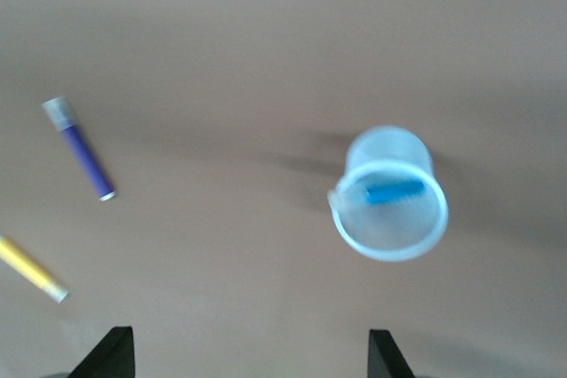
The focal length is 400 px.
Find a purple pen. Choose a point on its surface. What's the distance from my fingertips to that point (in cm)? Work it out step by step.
Where the fingertips would meet: at (255, 339), depth: about 16.4 cm
Purple pen: at (79, 148), depth: about 47.6 cm
Ahead = object depth - fingertip depth = 47.6 - 16.4 = 31.2 cm
Right of the fingertips: about -23.1 cm
Down from the fingertips: about -11.4 cm
Straight-line distance = sqrt(ahead^2 + right^2 + down^2) = sqrt(31.2^2 + (-23.1)^2 + (-11.4)^2) = 40.5 cm
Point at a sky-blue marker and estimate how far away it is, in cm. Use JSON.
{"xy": [394, 192], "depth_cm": 39.8}
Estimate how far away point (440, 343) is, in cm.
49.1
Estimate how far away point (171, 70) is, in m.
0.415
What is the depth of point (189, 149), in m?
0.451
